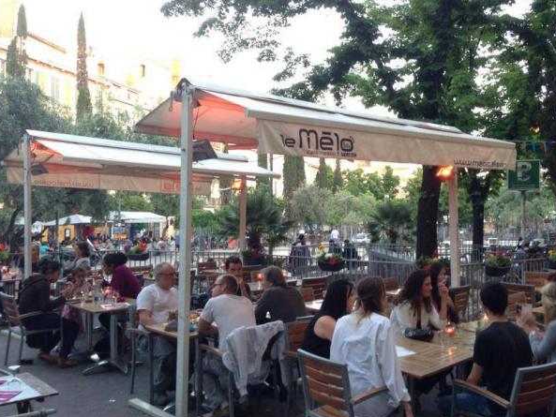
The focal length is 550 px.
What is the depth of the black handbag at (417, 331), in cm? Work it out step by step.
Endpoints: (405, 330), (433, 337)
Real span ≈ 26.3 cm
Span in pixels = √((433 − 405)² + (337 − 330)²) = 29 px
Distance from the camera = focal length × real span / span in pixels = 550 × 26.3 / 29 = 498.8 cm
